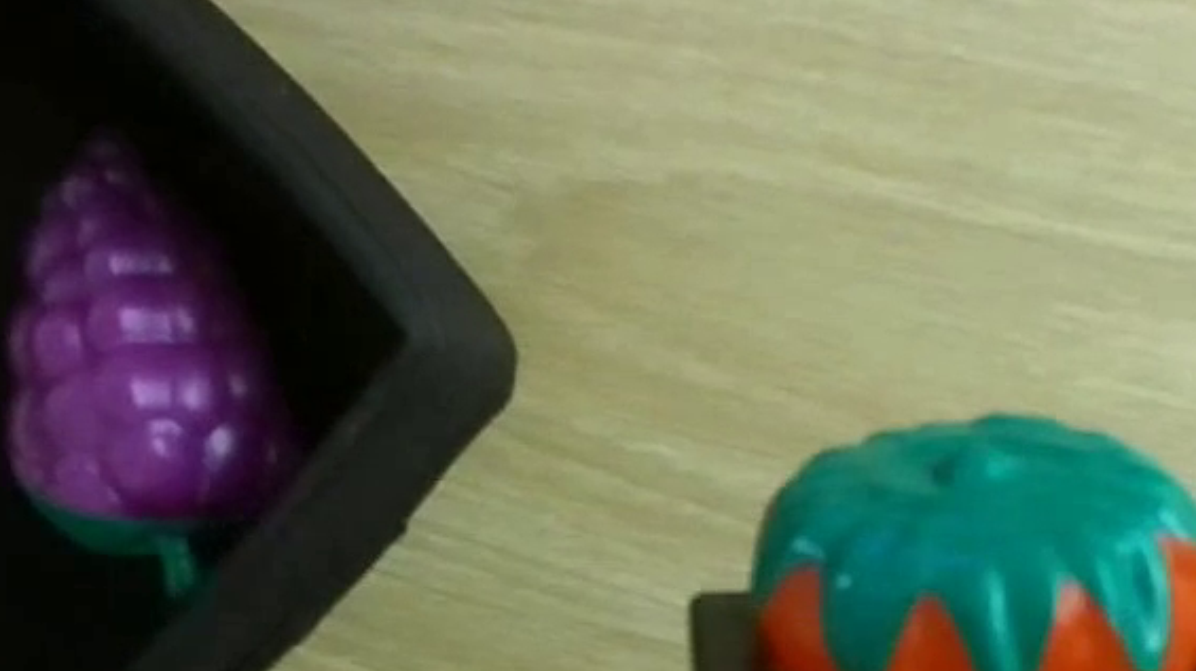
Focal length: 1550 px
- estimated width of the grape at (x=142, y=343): 43 millimeters
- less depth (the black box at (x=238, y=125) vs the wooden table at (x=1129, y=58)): the black box
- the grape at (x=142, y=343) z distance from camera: 258 millimeters
